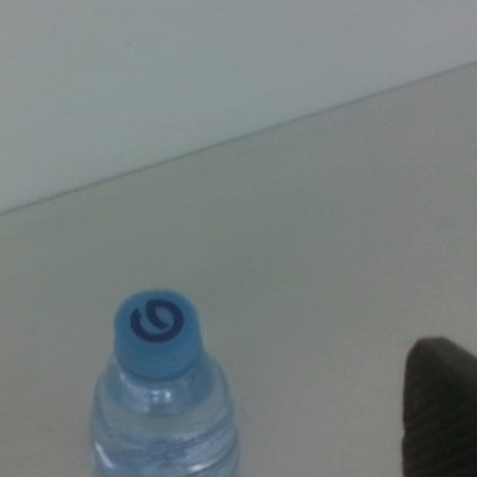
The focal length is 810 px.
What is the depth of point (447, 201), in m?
0.576
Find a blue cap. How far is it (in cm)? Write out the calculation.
Location: (155, 321)
Edges: (158, 291), (158, 379)
Size in pixels = 379 − 291 = 88 px
Real size ≈ 3.3 cm
Depth = focal length × real size / size in pixels = 810 × 3.3 / 88 = 30.4 cm
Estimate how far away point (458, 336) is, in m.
0.489
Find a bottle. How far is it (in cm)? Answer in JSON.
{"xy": [164, 429], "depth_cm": 30.1}
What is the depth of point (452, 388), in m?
0.100
